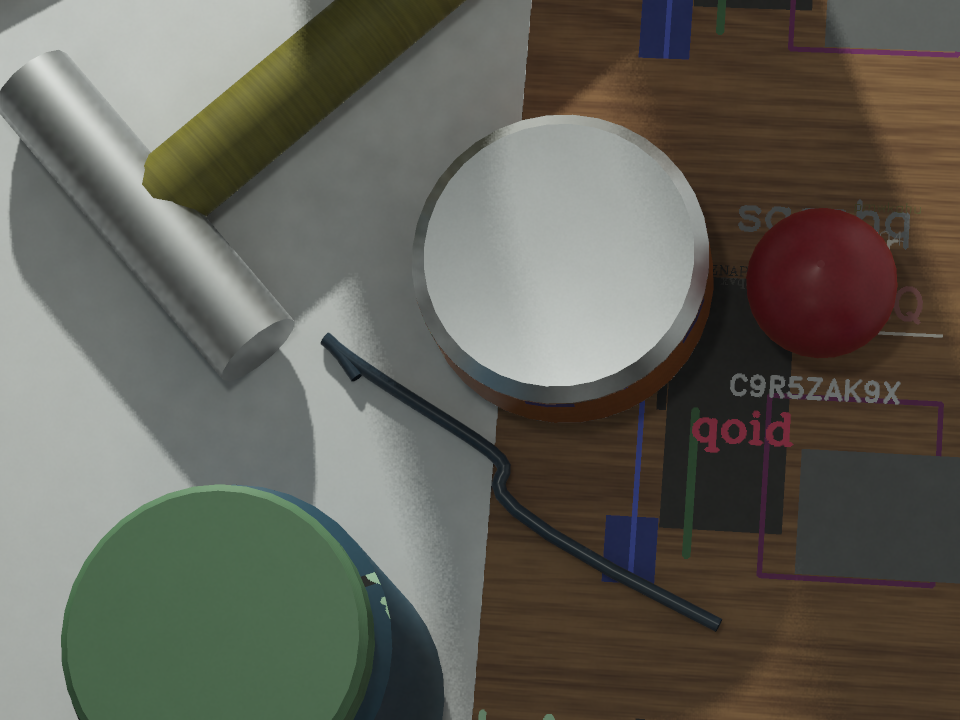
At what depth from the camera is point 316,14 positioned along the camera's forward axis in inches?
37.54

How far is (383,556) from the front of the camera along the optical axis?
0.913 m

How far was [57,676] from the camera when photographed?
916mm

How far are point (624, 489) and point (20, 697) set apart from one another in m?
0.186

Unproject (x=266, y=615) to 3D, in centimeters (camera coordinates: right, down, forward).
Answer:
(-5.3, 6.3, 77.9)

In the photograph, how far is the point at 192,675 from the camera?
2.552 feet

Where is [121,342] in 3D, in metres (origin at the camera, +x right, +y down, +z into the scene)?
(-0.107, -0.005, 0.937)

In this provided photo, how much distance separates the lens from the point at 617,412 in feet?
2.982

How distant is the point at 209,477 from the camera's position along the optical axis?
3.033 ft

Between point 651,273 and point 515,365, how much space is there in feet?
0.152

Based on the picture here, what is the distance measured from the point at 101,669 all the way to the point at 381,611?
0.235 ft

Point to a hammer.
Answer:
(206,164)

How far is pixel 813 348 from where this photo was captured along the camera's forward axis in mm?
886

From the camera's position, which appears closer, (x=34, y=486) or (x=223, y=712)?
(x=223, y=712)

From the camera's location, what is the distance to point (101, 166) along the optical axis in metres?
0.922

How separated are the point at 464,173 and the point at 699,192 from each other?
0.245ft
